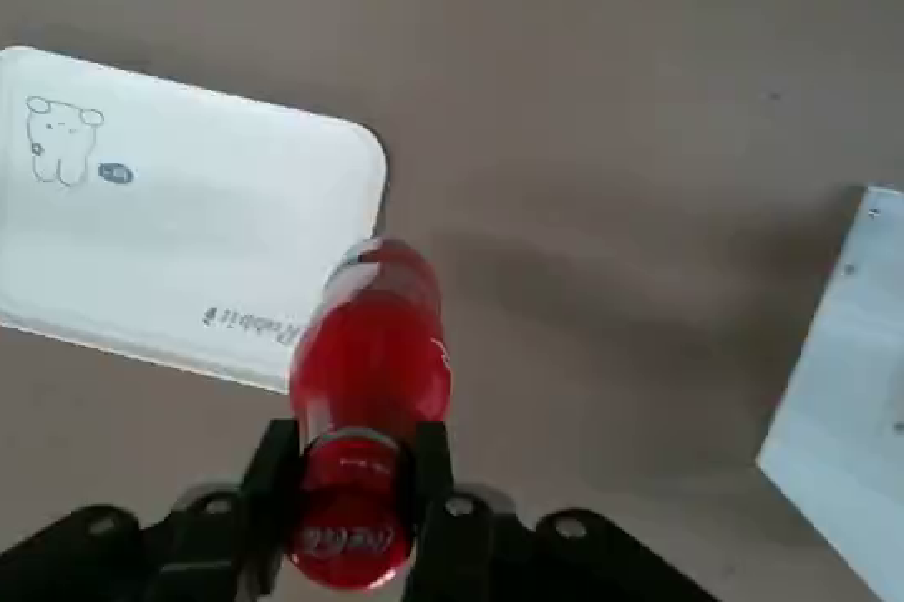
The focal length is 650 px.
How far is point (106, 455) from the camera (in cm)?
55.0
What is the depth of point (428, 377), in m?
0.179
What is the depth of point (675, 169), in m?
0.473
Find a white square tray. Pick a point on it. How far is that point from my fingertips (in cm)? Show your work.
Where the fingertips would meet: pixel (358, 453), depth ~ 15.6 cm
White square tray: pixel (166, 223), depth ~ 49.8 cm
Ahead = object depth - fingertip depth = 49.8 - 15.6 = 34.2 cm
Right of the fingertips ~ -16.7 cm
Down from the fingertips ~ -6.7 cm
Distance = sqrt(ahead**2 + right**2 + down**2) = sqrt(34.2**2 + (-16.7)**2 + (-6.7)**2) = 38.6 cm
